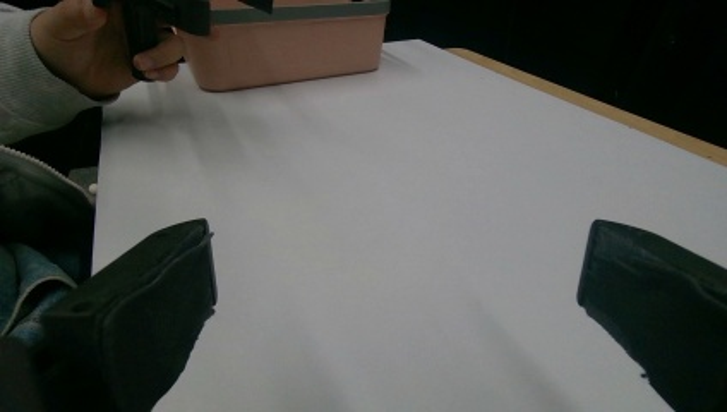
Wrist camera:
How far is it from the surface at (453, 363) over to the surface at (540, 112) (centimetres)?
Estimated: 34.8 cm.
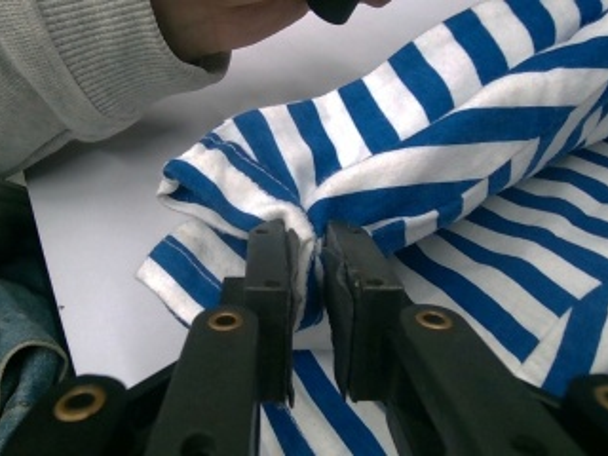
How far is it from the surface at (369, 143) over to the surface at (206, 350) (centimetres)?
Estimated: 12.3 cm.
